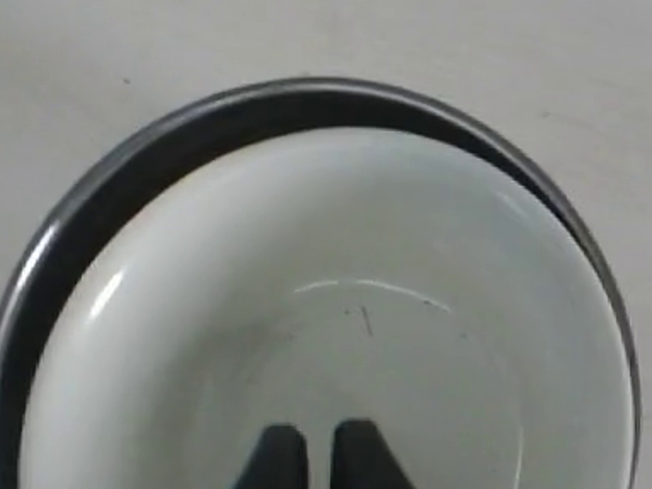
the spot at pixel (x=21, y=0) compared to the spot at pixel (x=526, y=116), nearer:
The spot at pixel (x=526, y=116)
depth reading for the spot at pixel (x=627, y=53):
259 mm
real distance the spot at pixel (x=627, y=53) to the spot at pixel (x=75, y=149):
184 mm
